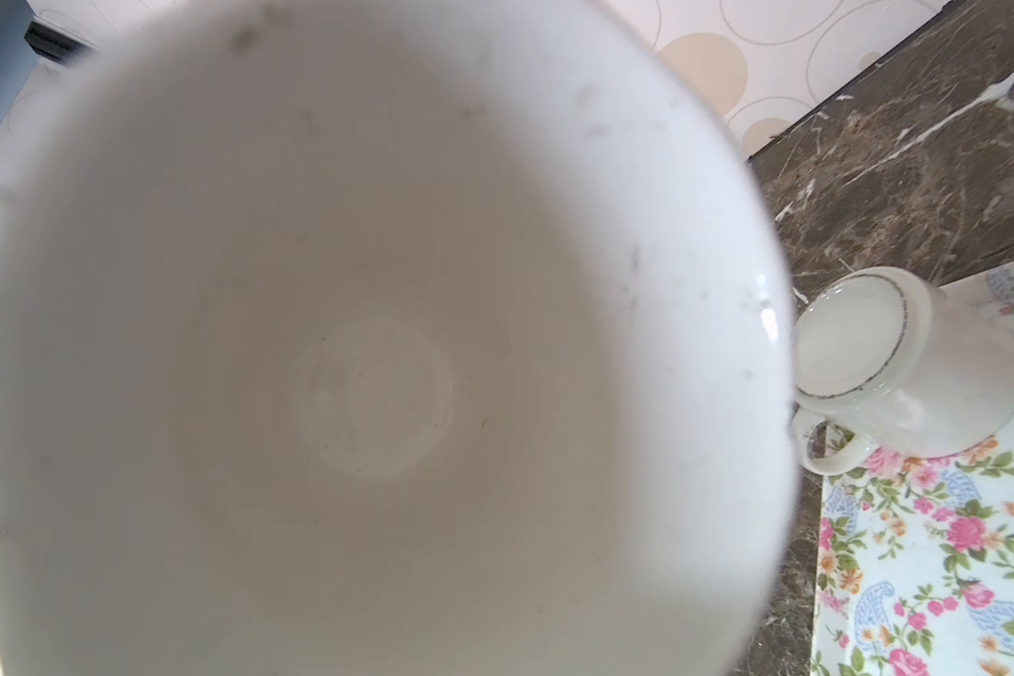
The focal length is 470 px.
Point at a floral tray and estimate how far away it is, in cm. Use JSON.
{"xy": [994, 653], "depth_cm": 22.9}
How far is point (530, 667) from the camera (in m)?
0.08
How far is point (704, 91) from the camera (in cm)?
52.1
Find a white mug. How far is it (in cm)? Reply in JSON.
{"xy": [910, 369], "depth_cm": 23.3}
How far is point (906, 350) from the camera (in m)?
0.23
